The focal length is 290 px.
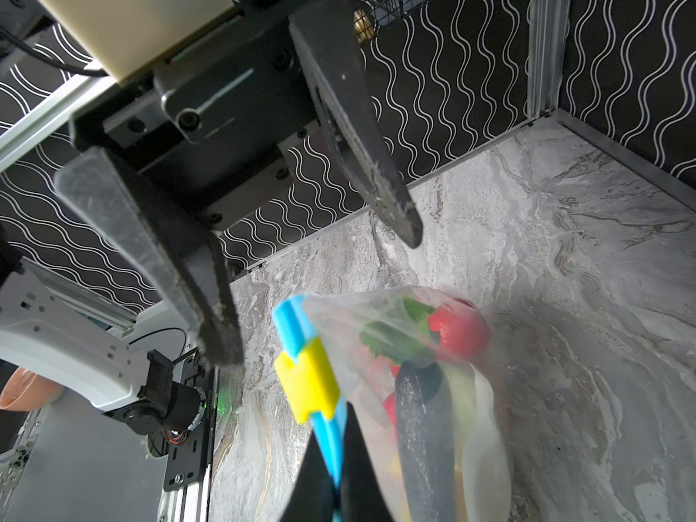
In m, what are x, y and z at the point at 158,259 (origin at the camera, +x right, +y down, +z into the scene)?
(-0.058, -0.001, 0.087)

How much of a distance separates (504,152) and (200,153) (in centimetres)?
54.3

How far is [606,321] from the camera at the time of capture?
0.340m

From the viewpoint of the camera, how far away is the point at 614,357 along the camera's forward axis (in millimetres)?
321

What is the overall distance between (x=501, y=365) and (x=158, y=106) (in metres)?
0.395

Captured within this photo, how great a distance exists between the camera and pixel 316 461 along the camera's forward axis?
7.0 centimetres

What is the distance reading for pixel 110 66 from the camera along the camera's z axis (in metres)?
0.087

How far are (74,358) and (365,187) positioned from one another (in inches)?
14.67

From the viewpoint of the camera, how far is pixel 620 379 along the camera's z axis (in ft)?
1.020

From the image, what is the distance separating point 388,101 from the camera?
51.1 centimetres

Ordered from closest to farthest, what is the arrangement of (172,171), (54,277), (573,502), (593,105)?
1. (172,171)
2. (573,502)
3. (593,105)
4. (54,277)

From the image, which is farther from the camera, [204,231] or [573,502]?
[573,502]

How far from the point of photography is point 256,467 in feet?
1.334

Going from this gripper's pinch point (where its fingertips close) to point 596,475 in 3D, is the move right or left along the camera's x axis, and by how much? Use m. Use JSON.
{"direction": "right", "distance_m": 0.232}

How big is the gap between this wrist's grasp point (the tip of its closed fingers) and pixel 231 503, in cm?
42.6

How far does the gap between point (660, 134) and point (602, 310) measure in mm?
257

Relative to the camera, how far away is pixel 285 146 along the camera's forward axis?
14.5cm

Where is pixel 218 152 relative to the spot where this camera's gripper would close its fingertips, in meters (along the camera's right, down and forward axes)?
(-0.052, -0.093, 0.031)

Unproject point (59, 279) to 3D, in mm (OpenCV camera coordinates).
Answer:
(-610, 35, 586)

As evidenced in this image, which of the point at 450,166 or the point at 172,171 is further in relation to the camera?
the point at 450,166

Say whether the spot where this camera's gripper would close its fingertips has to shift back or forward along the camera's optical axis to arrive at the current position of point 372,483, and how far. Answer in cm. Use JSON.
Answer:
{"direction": "back", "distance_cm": 3.1}

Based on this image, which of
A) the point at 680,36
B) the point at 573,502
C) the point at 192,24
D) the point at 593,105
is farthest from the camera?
the point at 593,105

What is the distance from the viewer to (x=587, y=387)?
317 mm

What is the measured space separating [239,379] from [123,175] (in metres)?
0.472

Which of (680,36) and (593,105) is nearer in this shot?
(680,36)

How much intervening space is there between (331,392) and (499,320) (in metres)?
0.367

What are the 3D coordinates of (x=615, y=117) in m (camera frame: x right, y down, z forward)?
(0.408, -0.207, 0.460)
